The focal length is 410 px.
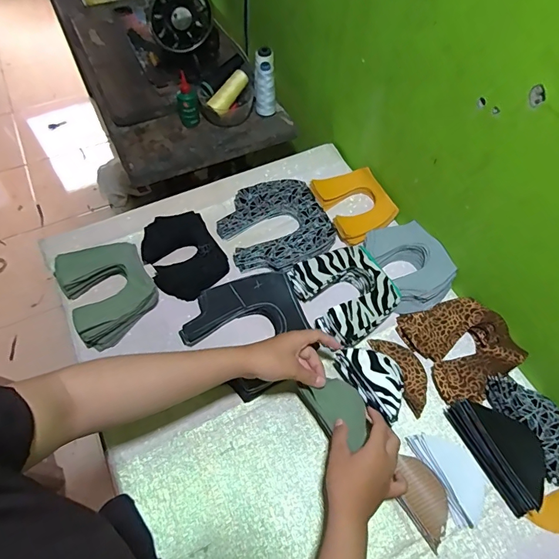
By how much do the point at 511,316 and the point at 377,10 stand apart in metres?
0.518

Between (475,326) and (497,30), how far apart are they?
408 millimetres

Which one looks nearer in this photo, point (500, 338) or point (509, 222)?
point (509, 222)

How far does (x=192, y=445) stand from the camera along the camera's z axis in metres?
0.579

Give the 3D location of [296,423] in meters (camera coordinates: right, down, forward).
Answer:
(0.024, 0.207, 0.595)

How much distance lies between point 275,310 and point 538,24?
48.4 cm

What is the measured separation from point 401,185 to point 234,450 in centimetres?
52.5

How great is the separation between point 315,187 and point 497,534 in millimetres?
614

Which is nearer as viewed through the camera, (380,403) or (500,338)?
(380,403)

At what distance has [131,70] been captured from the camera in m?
1.011

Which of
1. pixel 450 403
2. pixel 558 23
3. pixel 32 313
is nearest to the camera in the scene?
pixel 558 23

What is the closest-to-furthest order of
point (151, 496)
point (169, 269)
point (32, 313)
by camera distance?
point (151, 496)
point (169, 269)
point (32, 313)

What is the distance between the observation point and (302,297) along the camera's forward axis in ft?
2.250

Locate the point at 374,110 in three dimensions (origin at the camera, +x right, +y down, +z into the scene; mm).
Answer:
(173, -306, 752)

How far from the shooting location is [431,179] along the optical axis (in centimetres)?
66.4

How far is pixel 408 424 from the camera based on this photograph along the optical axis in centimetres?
59.6

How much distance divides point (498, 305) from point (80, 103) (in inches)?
82.97

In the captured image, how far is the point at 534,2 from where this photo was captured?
1.407 ft

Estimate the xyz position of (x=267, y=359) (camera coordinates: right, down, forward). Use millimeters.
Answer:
(-15, 96, 503)

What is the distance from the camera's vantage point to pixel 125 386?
1.406 ft

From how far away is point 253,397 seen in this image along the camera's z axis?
616mm

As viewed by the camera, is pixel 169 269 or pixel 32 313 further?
pixel 32 313

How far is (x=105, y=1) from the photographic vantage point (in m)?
1.179
